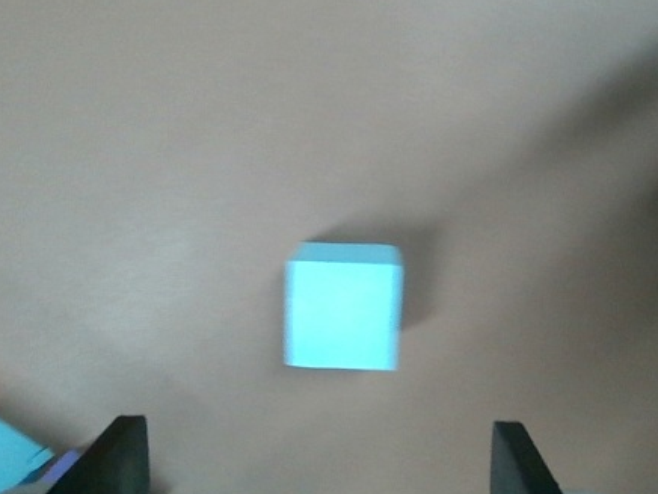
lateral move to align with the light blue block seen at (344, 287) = 3 mm to the right
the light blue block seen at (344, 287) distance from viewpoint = 322 mm
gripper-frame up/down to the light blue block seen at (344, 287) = 17 mm up
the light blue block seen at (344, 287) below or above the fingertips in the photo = above
